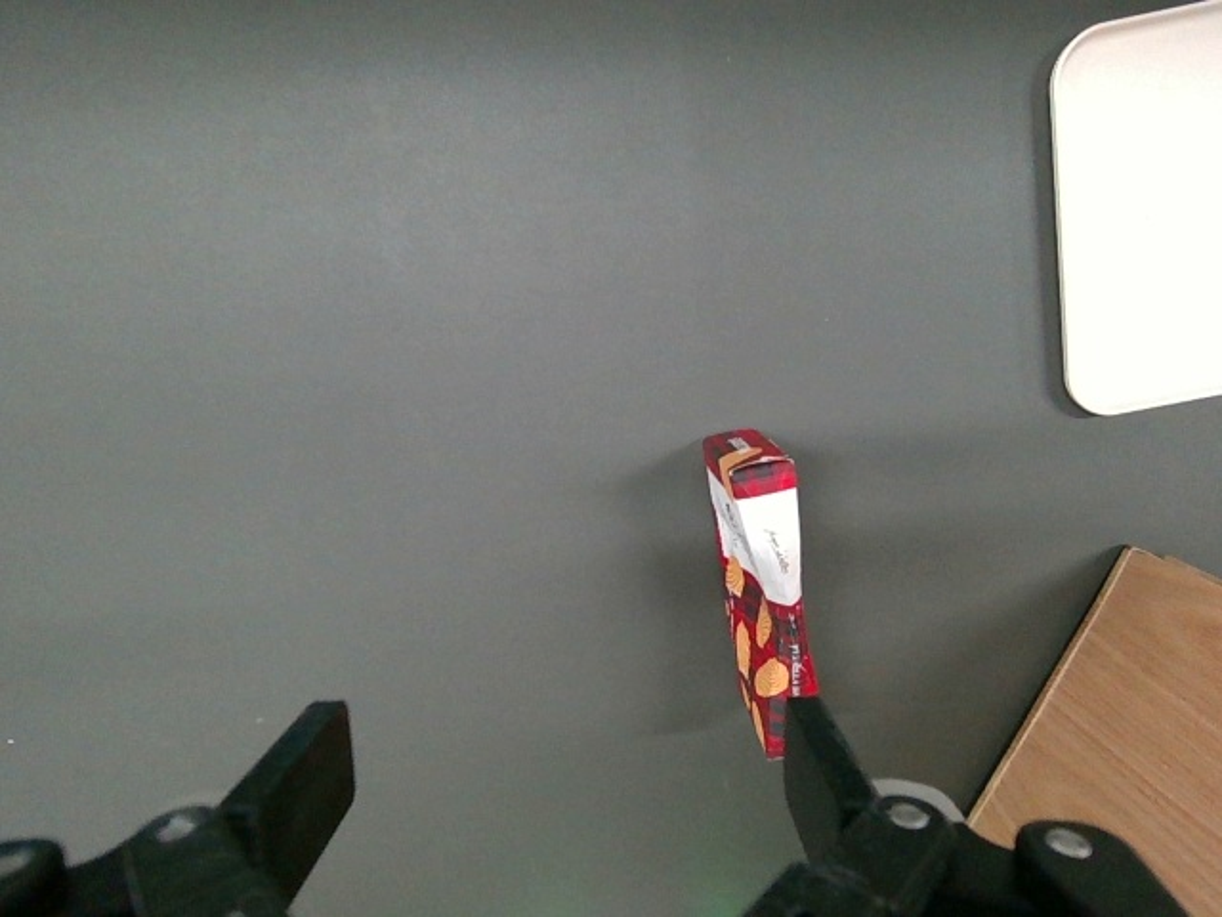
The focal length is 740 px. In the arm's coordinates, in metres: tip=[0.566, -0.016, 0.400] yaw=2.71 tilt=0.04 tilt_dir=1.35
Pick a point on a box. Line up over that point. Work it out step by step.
Box: pixel (753, 476)
Where the gripper would land: (592, 428)
Gap right in the image: about 0.100 m
Gap up in the image: about -0.014 m
Image right, in the arm's axes = (cos(yaw), sin(yaw)) = (cos(2.71), sin(2.71)) = (-0.908, 0.418)
Image up, in the arm's axes = (-sin(yaw), cos(yaw)) = (-0.418, -0.908)
Move = gap right * image right + gap up * image up = 0.100 * (-0.908, 0.418) + (-0.014) * (-0.418, -0.908) = (-0.085, 0.055) m
Goal = tip + move = (0.566, -0.016) + (-0.085, 0.055) = (0.481, 0.039) m
Length of the move = sqrt((-0.085)^2 + 0.055^2) = 0.101 m
Lined up to begin with (within 0.02 m)? 0.101 >= 0.02, so no
